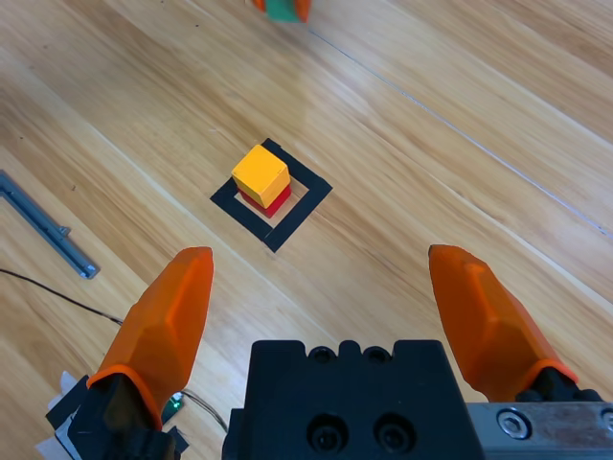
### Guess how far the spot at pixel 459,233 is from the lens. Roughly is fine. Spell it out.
four hundred twenty-one millimetres

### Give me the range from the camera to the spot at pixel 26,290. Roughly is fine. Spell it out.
four hundred eighteen millimetres

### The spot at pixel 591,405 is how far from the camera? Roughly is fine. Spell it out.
seventy-five millimetres

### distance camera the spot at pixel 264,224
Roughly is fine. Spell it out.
four hundred thirty millimetres

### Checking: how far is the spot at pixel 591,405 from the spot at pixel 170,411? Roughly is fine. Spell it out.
three hundred eighty-nine millimetres

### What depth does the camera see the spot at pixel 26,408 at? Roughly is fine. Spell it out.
three hundred eighty-seven millimetres

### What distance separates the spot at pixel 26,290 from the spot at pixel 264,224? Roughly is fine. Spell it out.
two hundred seventy-nine millimetres

